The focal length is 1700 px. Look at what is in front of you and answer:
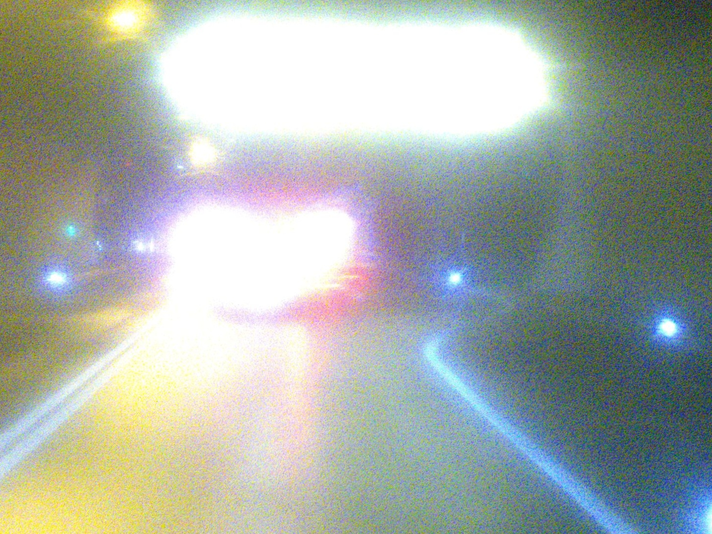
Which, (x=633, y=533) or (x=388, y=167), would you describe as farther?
(x=388, y=167)

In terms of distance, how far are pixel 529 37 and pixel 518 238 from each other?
4446 mm

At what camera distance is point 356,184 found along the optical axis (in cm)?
3804

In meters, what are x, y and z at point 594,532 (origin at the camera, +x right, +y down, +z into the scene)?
(1.27, 1.40, 9.09)

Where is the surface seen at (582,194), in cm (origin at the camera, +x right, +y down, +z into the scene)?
(501, -158, 3790)

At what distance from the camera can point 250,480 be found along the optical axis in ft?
124

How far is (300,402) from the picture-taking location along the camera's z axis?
125 ft

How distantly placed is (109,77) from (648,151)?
12025mm

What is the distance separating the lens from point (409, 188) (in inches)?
1499

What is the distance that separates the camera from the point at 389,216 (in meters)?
38.1

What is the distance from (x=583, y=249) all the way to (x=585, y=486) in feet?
91.2

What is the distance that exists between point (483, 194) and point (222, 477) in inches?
335

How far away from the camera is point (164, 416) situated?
37763mm

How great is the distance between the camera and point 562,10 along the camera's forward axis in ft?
123

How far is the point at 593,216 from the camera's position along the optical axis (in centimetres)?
3787

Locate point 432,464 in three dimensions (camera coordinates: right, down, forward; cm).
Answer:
(169, 436, 3795)

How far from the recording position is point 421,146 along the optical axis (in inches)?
1498

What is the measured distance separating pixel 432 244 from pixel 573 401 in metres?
4.67

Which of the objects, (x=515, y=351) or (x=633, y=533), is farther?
(x=515, y=351)

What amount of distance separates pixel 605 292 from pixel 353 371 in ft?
19.3
